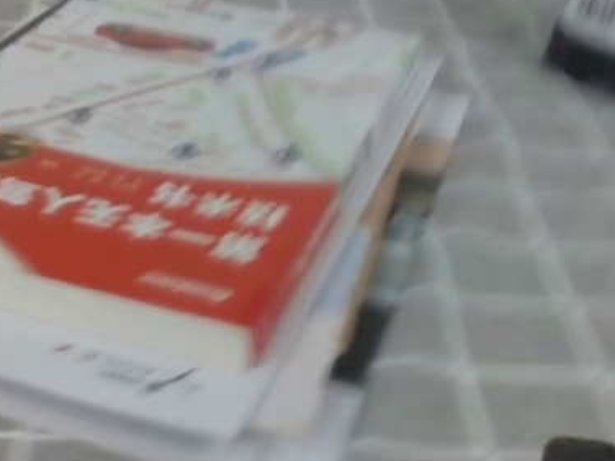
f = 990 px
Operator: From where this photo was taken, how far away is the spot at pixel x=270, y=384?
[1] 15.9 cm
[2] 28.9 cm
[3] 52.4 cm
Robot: 2
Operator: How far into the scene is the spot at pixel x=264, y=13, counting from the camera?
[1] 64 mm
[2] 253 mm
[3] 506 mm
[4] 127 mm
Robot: 3
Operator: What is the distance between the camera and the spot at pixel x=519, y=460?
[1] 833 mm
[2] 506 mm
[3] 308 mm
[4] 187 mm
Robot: 3
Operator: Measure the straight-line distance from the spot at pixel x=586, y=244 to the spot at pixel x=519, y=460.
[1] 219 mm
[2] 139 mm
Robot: 2
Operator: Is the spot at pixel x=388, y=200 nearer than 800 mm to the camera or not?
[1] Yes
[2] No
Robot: 1
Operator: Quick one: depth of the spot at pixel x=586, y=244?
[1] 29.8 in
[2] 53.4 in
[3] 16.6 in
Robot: 3
